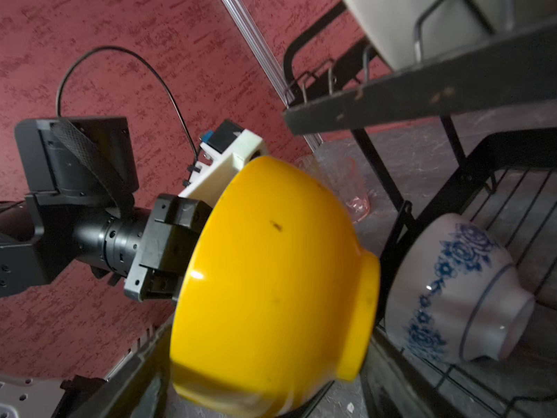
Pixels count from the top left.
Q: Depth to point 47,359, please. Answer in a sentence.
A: The depth is 0.508 meters.
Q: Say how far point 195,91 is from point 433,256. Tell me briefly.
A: About 0.647 meters, straight-line.
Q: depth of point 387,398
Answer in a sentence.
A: I'd say 0.071 meters.
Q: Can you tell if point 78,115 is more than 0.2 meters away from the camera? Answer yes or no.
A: Yes.
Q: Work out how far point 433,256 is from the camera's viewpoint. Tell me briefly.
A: Roughly 0.176 meters.
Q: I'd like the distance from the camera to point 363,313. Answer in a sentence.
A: The camera is 0.081 meters from point 363,313.
